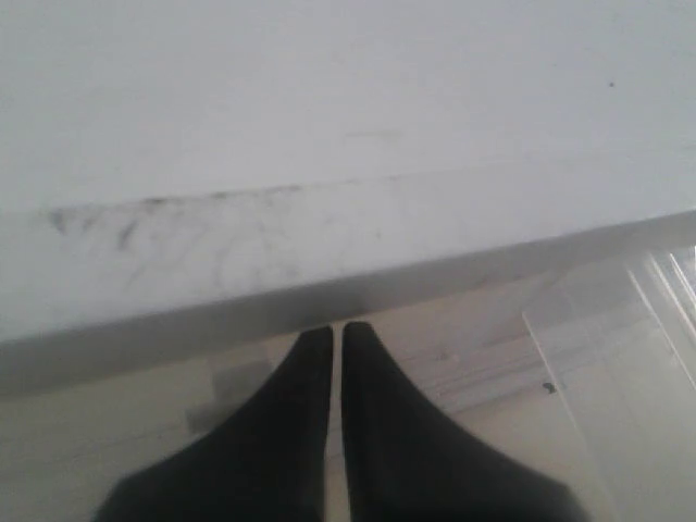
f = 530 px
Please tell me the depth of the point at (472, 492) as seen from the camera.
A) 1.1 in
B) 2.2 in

B

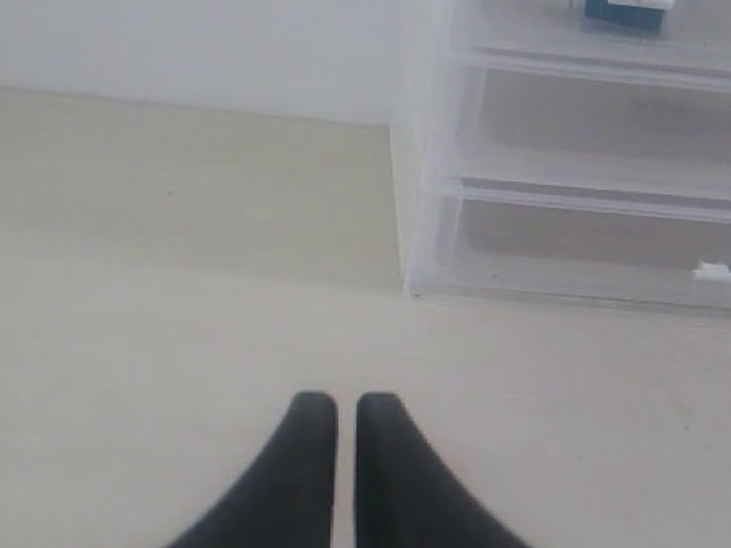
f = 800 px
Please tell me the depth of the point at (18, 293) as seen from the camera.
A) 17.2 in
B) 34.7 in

A

